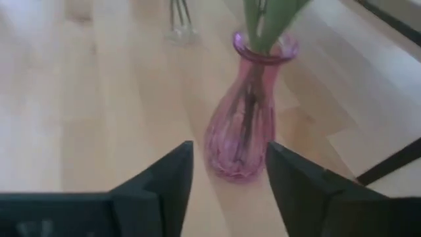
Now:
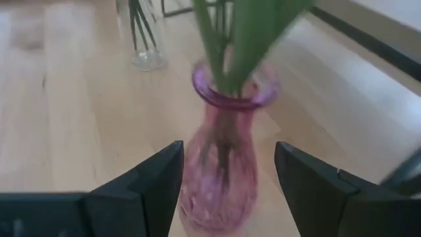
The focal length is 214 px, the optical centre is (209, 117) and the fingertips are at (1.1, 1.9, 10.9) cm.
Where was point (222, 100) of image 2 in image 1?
[254, 55]
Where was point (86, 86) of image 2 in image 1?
[129, 56]
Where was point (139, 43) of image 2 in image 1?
[176, 19]
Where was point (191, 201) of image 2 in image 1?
[217, 151]
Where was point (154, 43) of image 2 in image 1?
[189, 19]
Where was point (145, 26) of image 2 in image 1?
[183, 3]
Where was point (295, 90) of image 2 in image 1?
[319, 70]
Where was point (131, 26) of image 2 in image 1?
[170, 3]
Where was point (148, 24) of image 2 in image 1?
[186, 1]
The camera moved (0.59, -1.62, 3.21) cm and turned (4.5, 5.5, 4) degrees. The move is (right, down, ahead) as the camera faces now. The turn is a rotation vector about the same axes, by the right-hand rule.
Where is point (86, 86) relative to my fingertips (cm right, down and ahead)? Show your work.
Same point in image 1: (129, 56)
Lens distortion: small
With the camera's turn undone = (129, 56) rotated by (-4.5, -5.5, -4) degrees = (103, 78)
Disparity in x = 103 − 86 = 17 px
Pixels from centre = 103 − 209 = -106 px
Depth = (focal length × move right − pixels from centre × move ahead) / disparity = (214 × 0.59 − (-106) × 3.21) / 17 = (126.26 − (-340.26)) / 17 = 466.52 / 17 = 27.4 cm
Right of the camera ≈ -15.9 cm
Down from the camera ≈ -3.9 cm
Offset = (right, down, depth) − fingertips = (-15.9, -3.9, 27.4) − (1.1, 1.9, 10.9) = (-17.0, -5.8, 16.5) cm
Between the fingers? no
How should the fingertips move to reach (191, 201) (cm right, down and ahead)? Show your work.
Same point in image 1: (217, 151)
Lens distortion: small
With the camera's turn undone = (217, 151) rotated by (-4.5, -5.5, -4) degrees = (199, 169)
Disparity in y = 169 − 201 = -32 px
Pixels from centre = 169 − 117 = 52 px
Depth = (focal length × move down − pixels from centre × move ahead) / disparity = (214 × (-1.62) − 52 × 3.21) / (-32) = (-346.68 − 166.92) / (-32) = -513.6 / (-32) = 16.1 cm
Right of the camera = (x − centre x) × depth / focal length = (191 − 209) × 16.1 / 214 = -1.4 cm
Down from the camera = (y − centre y) × depth / focal length = (201 − 117) × 16.1 / 214 = 6.3 cm
Offset = (right, down, depth) − fingertips = (-1.4, 6.3, 16.1) − (1.1, 1.9, 10.9) = (-2.5, 4.4, 5.2) cm
Between the fingers? no
